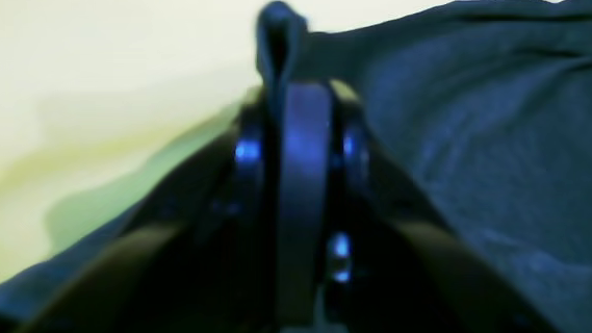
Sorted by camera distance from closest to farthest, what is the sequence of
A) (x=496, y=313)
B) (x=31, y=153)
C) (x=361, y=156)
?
(x=496, y=313) < (x=361, y=156) < (x=31, y=153)

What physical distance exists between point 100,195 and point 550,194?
223mm

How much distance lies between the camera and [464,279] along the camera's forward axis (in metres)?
0.072

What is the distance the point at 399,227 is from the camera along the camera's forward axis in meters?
0.081

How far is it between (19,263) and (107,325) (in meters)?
0.105

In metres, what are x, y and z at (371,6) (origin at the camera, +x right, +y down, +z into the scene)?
(0.036, -0.077, 0.270)

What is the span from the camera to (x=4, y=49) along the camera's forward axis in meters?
0.174

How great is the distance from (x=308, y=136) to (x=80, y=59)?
0.391 feet

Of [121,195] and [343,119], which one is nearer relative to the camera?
[343,119]

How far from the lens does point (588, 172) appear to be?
1.027ft

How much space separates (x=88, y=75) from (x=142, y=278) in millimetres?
130

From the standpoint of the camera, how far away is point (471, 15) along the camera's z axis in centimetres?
30.1

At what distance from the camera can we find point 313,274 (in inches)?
3.90

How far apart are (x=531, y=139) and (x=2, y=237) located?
0.251 metres

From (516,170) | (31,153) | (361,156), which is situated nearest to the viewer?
(361,156)

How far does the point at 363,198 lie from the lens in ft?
0.294

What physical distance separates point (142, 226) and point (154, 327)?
0.018 metres

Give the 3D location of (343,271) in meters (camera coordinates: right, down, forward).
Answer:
(0.008, 0.018, 0.096)

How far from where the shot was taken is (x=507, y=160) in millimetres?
280

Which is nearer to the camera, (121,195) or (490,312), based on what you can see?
(490,312)

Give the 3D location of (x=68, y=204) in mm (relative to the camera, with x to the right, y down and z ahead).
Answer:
(-67, 11, 167)

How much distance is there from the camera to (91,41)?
0.189 metres

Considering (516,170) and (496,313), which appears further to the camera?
(516,170)
